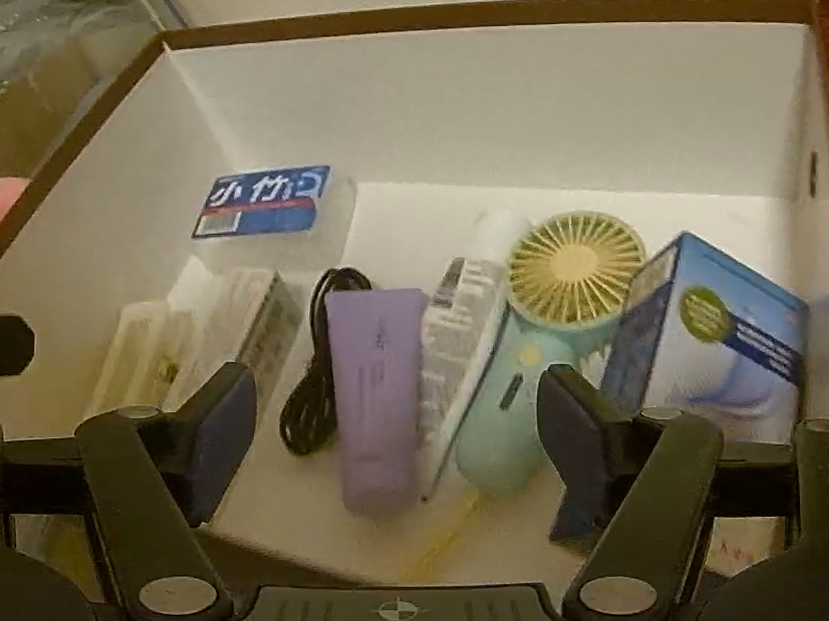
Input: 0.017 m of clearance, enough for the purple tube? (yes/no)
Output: no
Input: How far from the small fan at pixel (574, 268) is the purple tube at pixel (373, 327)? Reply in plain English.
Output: The real-world distance between the purple tube at pixel (373, 327) and the small fan at pixel (574, 268) is approximately 0.093 m.
